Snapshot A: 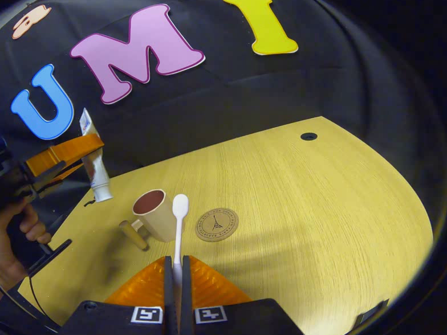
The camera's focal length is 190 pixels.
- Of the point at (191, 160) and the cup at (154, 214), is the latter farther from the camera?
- no
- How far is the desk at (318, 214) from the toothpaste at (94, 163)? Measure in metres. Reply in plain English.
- Between the desk at (318, 214) and the toothpaste at (94, 163), the distance is 0.377m.
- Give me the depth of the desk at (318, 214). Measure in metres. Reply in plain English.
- The z-distance from the camera to the desk at (318, 214) is 0.290m.
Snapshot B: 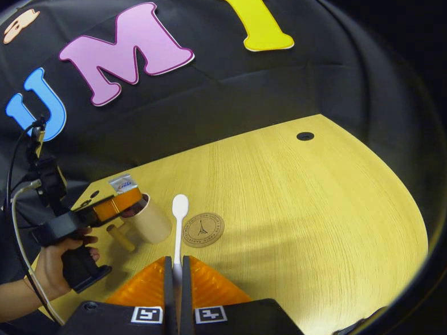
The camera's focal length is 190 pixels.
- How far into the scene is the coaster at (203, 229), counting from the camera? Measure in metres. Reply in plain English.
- In this image, the depth of the coaster at (203, 229) is roughly 0.336m.
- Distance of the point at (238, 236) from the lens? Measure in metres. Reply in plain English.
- Along the camera's viewing axis, the point at (238, 236) is 0.302m out.
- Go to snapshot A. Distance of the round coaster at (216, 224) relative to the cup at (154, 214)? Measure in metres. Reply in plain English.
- Straight-line distance, the cup at (154, 214) to the round coaster at (216, 224): 0.124m.
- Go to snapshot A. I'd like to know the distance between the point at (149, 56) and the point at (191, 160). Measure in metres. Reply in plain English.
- distance from the point at (149, 56) to the point at (191, 160) is roughly 0.416m
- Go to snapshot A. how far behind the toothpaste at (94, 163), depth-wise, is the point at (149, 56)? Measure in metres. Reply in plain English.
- The point at (149, 56) is farther from the camera than the toothpaste at (94, 163) by 0.196m.
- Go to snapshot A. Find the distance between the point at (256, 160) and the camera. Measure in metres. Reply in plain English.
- The range from the camera to the point at (256, 160) is 0.503m.
